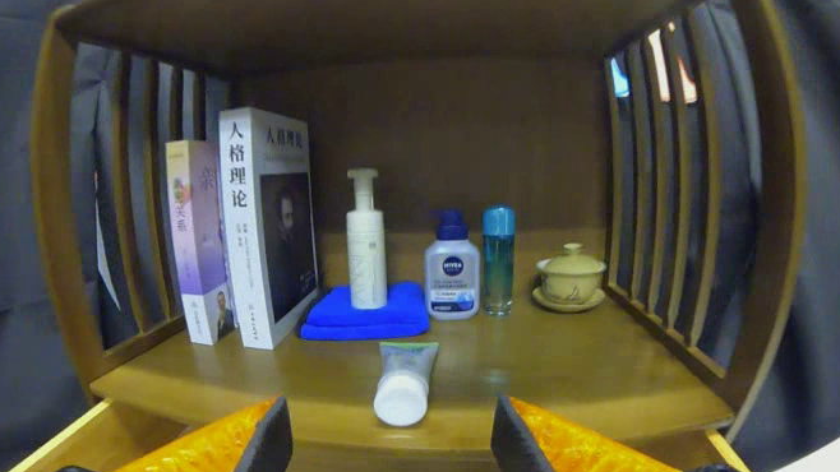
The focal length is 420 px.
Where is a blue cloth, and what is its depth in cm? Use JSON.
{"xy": [340, 323], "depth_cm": 41.6}
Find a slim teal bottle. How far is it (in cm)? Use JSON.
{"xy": [498, 214], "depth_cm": 44.5}
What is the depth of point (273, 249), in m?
0.403
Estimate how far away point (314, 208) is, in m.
0.564
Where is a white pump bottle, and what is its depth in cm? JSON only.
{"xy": [368, 244], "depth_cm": 46.2}
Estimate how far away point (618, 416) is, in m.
0.244
